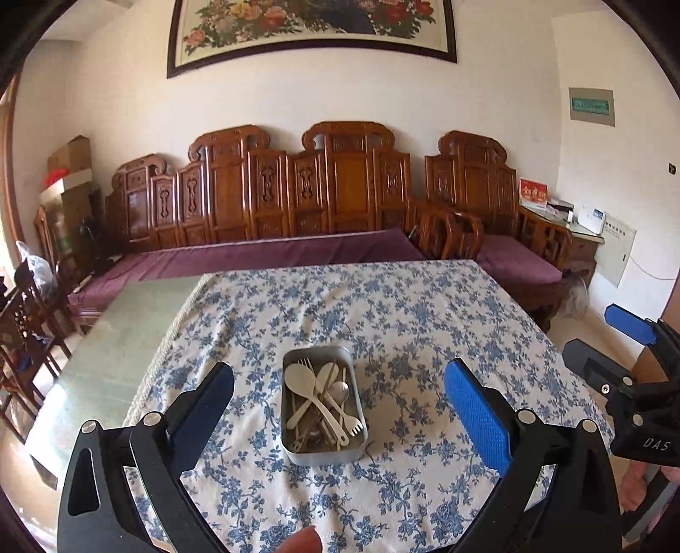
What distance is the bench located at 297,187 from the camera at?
About 137.1 cm.
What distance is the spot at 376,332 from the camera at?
About 58.7 cm.
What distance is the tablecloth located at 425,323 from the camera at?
About 60.9 cm.
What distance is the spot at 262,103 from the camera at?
About 118.6 cm.
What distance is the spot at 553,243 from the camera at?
About 112.1 cm.
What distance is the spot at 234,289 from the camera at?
About 73.3 cm.
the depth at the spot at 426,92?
About 119.4 cm.
